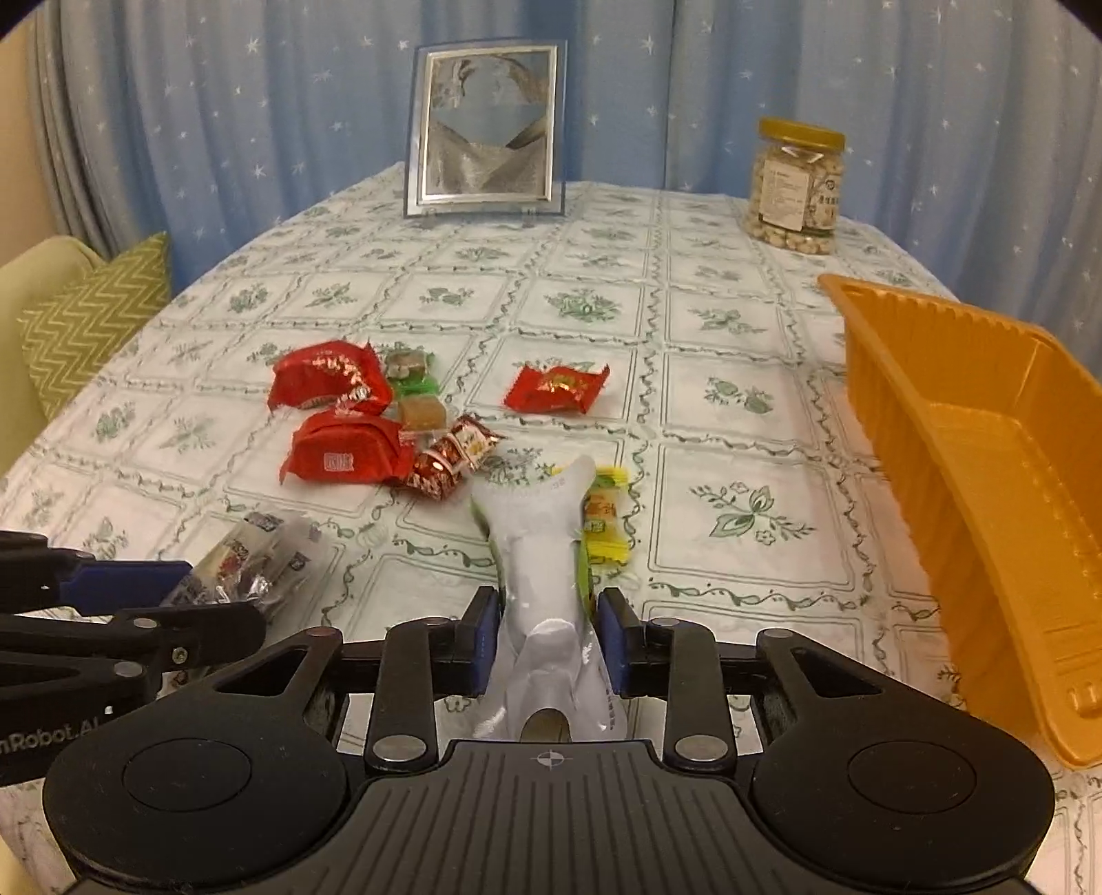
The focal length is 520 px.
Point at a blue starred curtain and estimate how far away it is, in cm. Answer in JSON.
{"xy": [207, 104], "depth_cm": 67.0}
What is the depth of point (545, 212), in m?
0.482
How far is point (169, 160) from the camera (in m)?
0.735
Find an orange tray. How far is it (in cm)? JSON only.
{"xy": [979, 441], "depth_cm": 23.7}
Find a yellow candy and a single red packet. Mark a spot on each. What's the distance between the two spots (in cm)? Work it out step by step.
Yellow candy: at (607, 527), depth ≈ 19.6 cm
Single red packet: at (556, 387), depth ≈ 24.8 cm
Gap across the image ≈ 6.5 cm
Depth gap = 24.8 − 19.6 = 5.2 cm
Distance = √(gap across the image² + depth gap²) = √(6.5² + 5.2²) = 8.3 cm
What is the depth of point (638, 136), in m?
0.613
